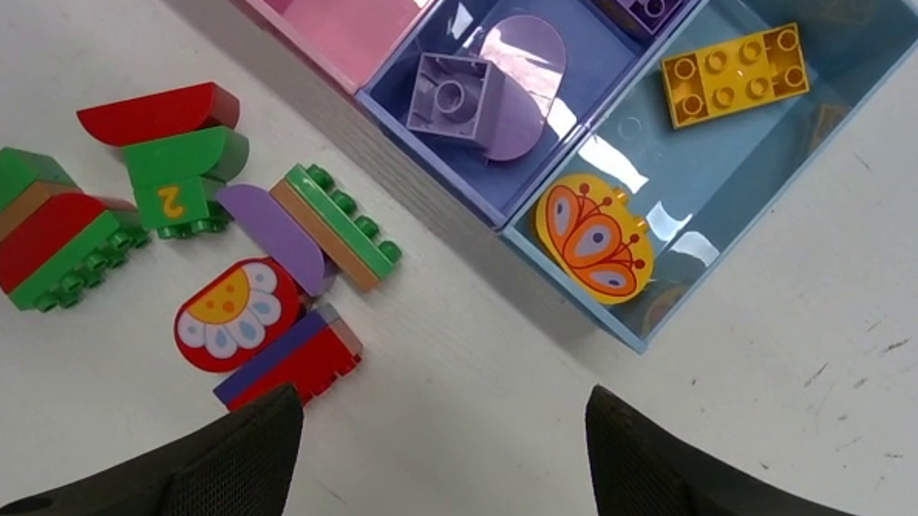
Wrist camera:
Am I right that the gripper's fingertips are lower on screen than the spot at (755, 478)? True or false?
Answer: false
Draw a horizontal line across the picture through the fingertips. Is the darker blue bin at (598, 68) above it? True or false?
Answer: true
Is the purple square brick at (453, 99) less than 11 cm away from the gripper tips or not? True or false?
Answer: false
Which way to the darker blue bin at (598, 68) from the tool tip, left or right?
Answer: right
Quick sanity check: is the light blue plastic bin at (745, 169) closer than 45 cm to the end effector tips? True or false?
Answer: true
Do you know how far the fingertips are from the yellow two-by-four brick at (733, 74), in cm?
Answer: 22.4 cm
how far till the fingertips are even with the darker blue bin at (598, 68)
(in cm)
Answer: 20.3 cm
